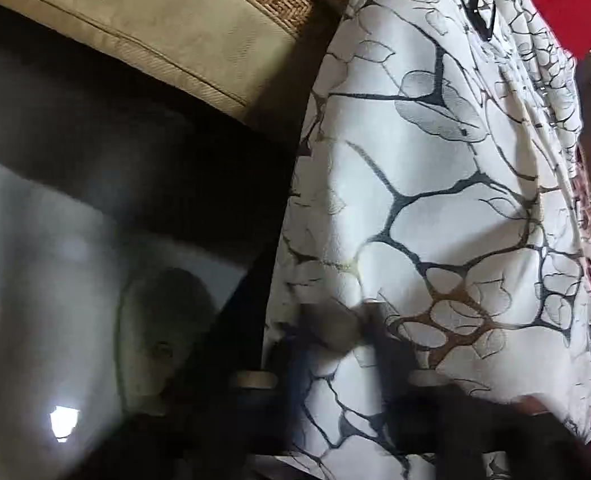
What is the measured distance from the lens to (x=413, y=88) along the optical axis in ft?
0.388

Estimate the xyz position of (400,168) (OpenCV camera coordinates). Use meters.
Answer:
(0.038, -0.026, 0.119)

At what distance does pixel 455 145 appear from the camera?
0.393ft

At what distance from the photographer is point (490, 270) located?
114 millimetres

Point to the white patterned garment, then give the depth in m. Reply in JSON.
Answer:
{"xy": [439, 175], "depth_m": 0.120}

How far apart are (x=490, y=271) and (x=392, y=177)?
51 mm

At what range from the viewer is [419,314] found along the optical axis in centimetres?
11.7

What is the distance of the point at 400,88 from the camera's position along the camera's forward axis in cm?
11.7

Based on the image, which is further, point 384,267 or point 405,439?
point 384,267

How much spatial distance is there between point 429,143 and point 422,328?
0.070m

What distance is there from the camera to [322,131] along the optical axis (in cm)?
11.9

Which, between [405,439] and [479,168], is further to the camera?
[479,168]

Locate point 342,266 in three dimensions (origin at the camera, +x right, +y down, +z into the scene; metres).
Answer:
(0.016, 0.009, 0.114)

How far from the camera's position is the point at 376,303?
11.6 cm

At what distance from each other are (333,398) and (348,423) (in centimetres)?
1.2

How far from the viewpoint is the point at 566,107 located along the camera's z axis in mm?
290

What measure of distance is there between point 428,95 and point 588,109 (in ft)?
4.439
